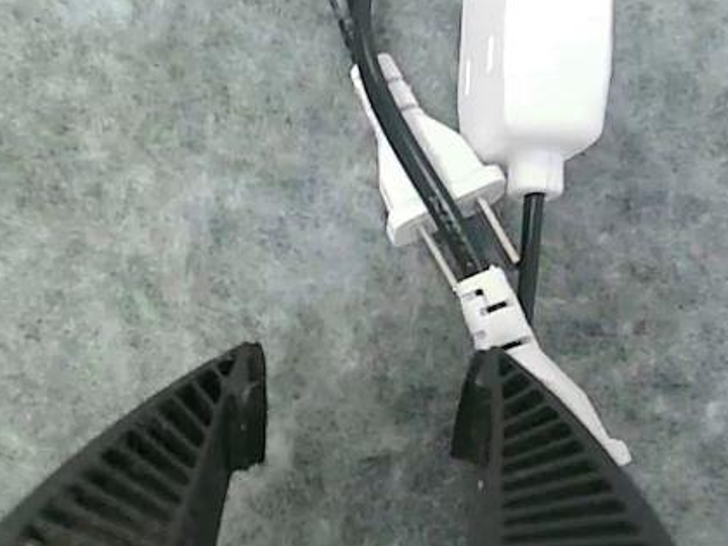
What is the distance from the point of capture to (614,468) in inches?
3.96

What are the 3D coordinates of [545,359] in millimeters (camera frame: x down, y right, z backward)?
(15, 31, -135)

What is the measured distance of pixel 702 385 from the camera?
0.15 metres

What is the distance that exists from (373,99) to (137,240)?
5.2 cm

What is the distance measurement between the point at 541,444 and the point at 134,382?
0.07 metres

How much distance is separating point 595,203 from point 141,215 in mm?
89

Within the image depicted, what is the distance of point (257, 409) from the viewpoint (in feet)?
0.40

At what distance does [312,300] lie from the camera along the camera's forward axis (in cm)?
14.6

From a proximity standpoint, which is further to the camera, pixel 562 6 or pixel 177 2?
pixel 177 2

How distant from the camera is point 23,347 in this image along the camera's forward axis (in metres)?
0.14

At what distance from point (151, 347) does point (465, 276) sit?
0.06 m

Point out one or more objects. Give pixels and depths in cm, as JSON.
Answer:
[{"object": "white plug", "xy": [453, 155], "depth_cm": 14.8}]

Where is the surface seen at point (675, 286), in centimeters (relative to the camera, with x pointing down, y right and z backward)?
(0.3, 6.1, -15.7)

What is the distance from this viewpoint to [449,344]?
14.9 centimetres

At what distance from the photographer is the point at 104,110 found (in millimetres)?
148

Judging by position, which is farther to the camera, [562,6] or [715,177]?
[715,177]

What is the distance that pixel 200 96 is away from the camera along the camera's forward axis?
152 millimetres

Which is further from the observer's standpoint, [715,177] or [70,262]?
[715,177]
